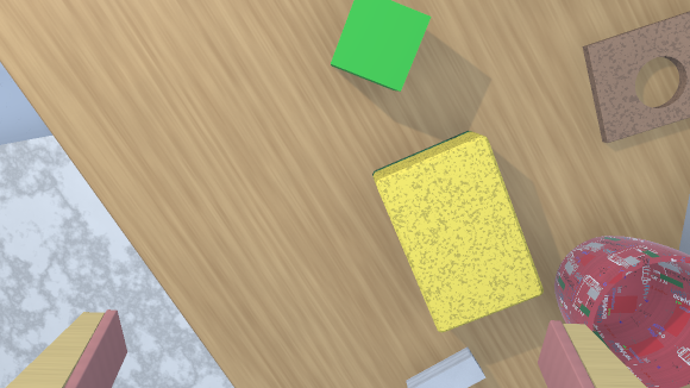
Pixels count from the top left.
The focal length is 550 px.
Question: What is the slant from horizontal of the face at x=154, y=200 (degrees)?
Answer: 0 deg.

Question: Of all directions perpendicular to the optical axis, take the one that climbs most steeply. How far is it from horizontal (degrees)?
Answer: 11 deg.

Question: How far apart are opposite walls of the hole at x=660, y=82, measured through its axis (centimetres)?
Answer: 3 cm.

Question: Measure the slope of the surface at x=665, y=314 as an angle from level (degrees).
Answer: 80 deg.

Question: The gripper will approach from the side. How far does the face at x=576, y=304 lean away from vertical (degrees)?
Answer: 3 deg.

